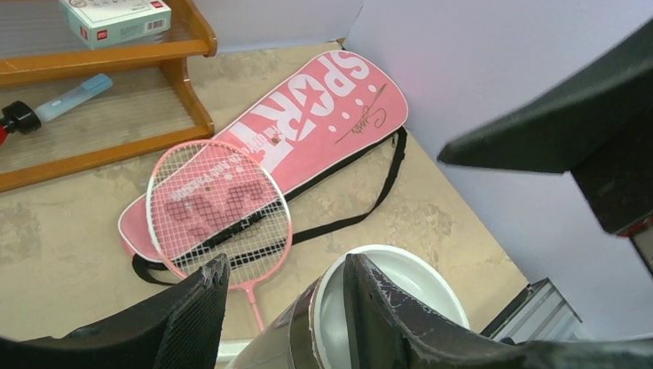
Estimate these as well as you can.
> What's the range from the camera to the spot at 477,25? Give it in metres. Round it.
The depth is 0.75 metres.
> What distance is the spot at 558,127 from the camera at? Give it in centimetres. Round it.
Looks like 17 centimetres.
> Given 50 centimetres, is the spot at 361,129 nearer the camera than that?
no
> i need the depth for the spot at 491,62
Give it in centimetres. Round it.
Close to 74 centimetres.
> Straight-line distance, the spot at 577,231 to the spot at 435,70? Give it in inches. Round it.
They're about 17 inches apart.
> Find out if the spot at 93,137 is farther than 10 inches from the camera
yes
